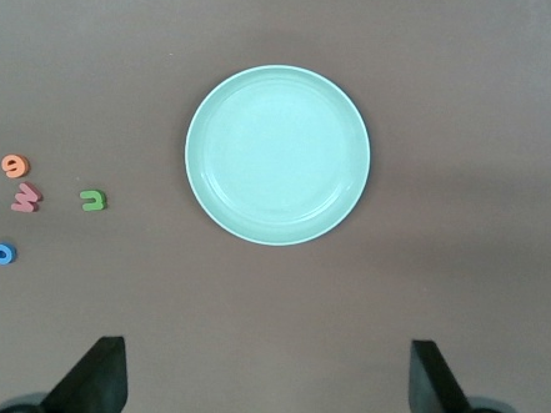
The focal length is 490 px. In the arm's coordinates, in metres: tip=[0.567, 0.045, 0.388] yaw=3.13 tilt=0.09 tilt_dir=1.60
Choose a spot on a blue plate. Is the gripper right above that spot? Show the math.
Blue plate: at (277, 149)
Spot straight below the gripper: (289, 156)
Gap right in the image ≈ -0.012 m
Gap up in the image ≈ 0.009 m
Image right, in the arm's axes = (cos(yaw), sin(yaw)) = (cos(3.13), sin(3.13)) = (-1.000, 0.012)
Image up, in the arm's axes = (-sin(yaw), cos(yaw)) = (-0.012, -1.000)
Move = gap right × image right + gap up × image up = -0.012 × (-1.000, 0.012) + 0.009 × (-0.012, -1.000) = (0.012, -0.009) m
Goal = tip + move = (0.567, 0.045) + (0.012, -0.009) = (0.579, 0.036) m
Length of the move = √(0.012² + (-0.009)²) = 0.015 m
Lined up (within 0.02 m)? 0.015 < 0.02, so yes
